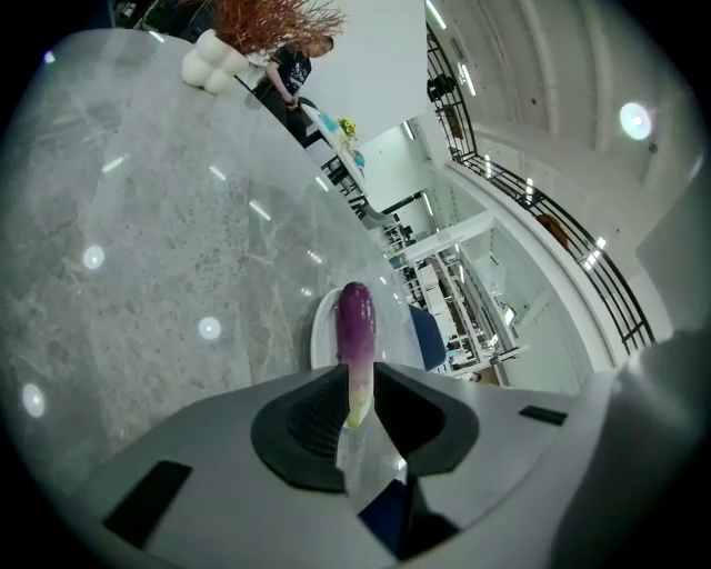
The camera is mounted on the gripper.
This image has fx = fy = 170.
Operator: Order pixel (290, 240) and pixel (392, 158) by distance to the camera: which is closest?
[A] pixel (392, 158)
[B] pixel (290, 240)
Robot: B
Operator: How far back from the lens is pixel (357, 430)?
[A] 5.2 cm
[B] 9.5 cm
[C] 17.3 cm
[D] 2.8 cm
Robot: C
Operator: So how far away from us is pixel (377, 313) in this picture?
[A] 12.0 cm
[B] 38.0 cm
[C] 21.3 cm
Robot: B
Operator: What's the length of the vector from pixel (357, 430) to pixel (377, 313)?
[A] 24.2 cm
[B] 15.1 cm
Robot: A
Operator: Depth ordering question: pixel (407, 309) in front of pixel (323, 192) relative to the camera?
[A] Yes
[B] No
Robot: B
